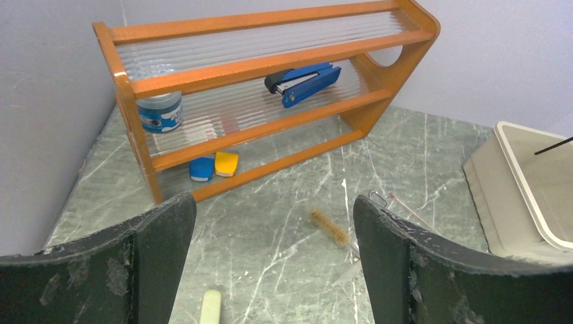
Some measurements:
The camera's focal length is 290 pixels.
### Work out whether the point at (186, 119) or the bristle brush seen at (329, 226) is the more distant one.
The bristle brush seen at (329, 226)

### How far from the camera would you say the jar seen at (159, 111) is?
0.386m

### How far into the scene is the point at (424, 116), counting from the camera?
0.830m

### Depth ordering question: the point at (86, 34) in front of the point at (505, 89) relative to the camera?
Yes

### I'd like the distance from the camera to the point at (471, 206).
0.680m

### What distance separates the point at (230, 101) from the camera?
0.493m

